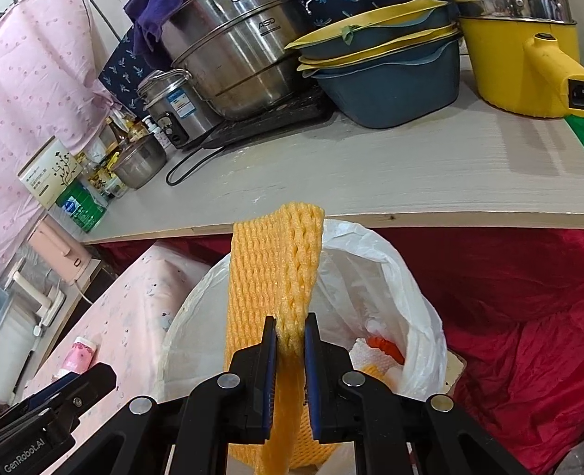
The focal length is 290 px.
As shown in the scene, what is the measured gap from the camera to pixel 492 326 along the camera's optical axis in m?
0.443

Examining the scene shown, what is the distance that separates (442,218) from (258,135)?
0.428m

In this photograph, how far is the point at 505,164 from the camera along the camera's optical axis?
0.203 m

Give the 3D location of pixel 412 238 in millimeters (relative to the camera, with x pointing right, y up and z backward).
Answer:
(108, 0, -242)

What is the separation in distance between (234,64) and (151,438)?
1.649ft

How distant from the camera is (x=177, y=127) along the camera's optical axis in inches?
27.13

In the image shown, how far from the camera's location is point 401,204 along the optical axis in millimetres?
233

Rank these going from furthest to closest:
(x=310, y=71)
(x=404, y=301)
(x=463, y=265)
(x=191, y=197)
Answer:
(x=191, y=197)
(x=463, y=265)
(x=310, y=71)
(x=404, y=301)

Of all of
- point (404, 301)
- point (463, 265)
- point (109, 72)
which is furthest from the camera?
point (109, 72)

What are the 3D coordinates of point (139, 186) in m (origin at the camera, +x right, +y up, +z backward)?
(-0.483, 0.169, -0.811)

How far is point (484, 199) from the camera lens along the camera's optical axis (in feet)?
0.627

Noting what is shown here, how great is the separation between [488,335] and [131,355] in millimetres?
645

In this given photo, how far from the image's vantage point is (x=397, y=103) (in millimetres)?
300

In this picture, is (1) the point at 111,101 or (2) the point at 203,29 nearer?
(2) the point at 203,29

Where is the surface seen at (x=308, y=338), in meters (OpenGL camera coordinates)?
(0.006, -0.036, -0.098)

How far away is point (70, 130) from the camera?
91.5cm

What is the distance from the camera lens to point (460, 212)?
196 mm

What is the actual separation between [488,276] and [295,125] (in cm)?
40.5

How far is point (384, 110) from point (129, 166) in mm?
758

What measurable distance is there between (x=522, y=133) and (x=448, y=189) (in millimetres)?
134

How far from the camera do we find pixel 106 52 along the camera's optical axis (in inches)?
37.39

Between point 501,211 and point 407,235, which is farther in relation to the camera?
point 407,235

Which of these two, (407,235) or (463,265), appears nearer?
(407,235)
